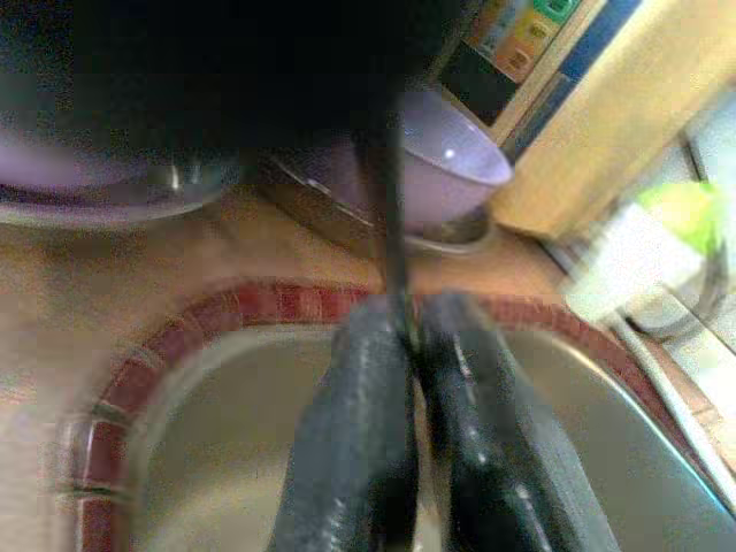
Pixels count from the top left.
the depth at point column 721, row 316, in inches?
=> Around 13.7 inches.
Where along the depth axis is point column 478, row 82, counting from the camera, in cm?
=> Around 32.9 centimetres.
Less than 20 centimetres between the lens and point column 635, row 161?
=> No.
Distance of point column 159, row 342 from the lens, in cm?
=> Around 14.8 centimetres.
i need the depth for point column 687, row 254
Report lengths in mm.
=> Around 290 millimetres.
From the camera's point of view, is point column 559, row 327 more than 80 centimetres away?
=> No.
